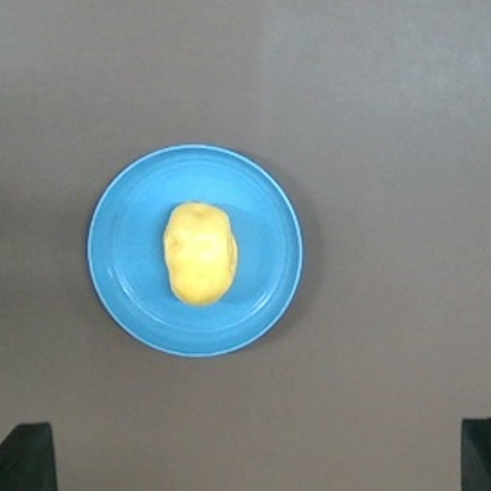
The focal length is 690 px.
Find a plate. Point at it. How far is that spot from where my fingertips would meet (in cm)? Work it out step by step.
Where the fingertips would meet: at (258, 432), depth: about 16.4 cm
Plate: at (218, 177), depth: about 64.6 cm
Ahead = object depth - fingertip depth = 64.6 - 16.4 = 48.2 cm
Right of the fingertips: about -6.9 cm
Down from the fingertips: about -6.3 cm
Total distance = sqrt(ahead^2 + right^2 + down^2) = sqrt(48.2^2 + (-6.9)^2 + (-6.3)^2) = 49.1 cm
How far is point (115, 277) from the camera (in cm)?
65.3
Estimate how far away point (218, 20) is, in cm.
64.0
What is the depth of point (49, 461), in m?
0.146
